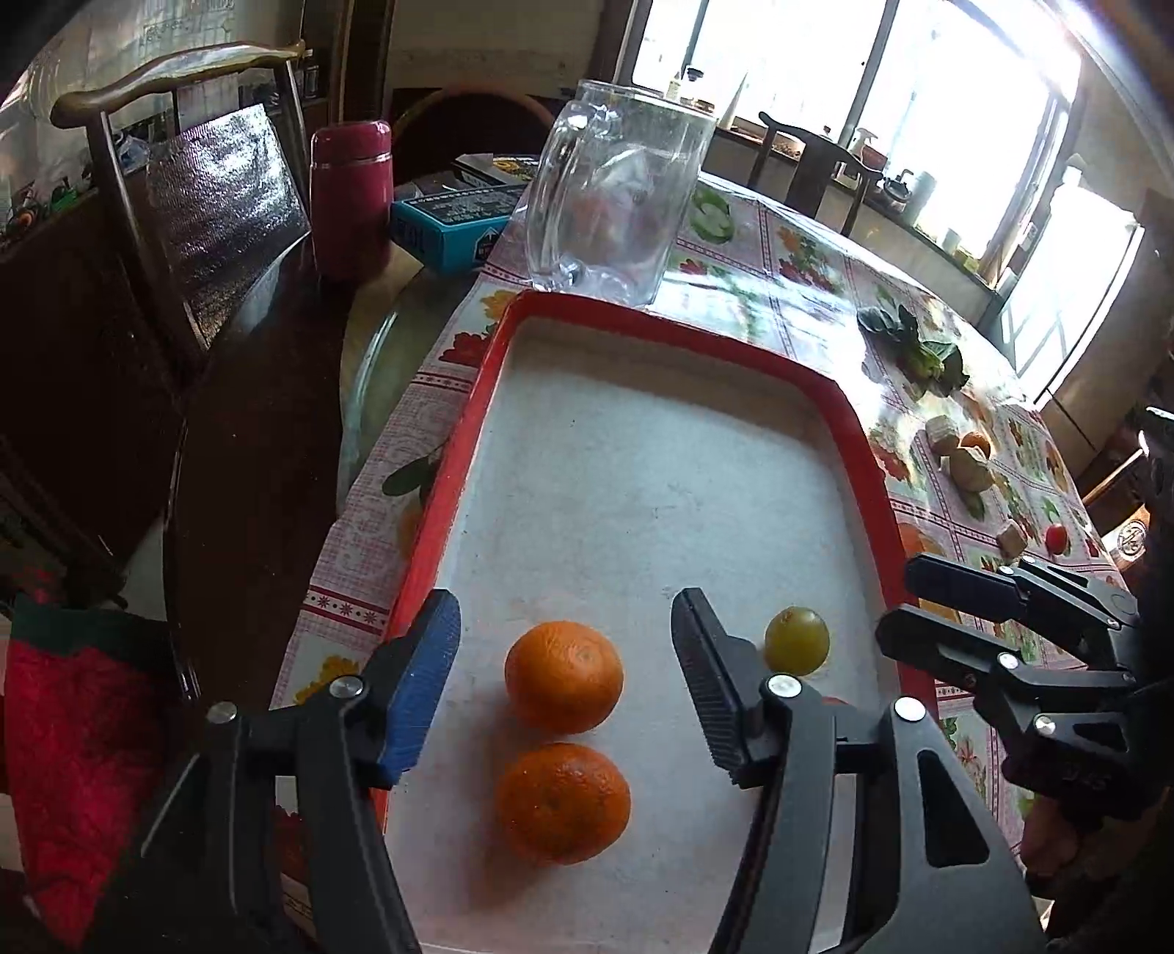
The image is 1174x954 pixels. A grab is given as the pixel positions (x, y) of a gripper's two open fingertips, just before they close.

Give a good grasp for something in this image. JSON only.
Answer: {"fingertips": [[463, 742], [641, 746]]}

